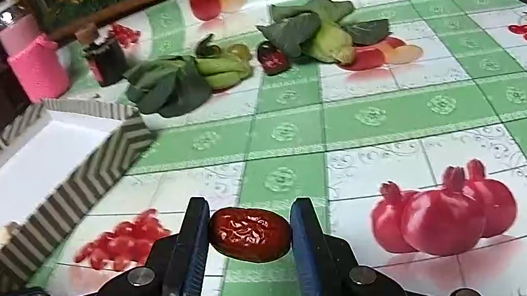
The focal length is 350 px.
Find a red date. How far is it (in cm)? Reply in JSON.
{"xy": [250, 235], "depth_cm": 10.8}
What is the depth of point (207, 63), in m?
0.36
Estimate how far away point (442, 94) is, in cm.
25.1
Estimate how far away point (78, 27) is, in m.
1.23
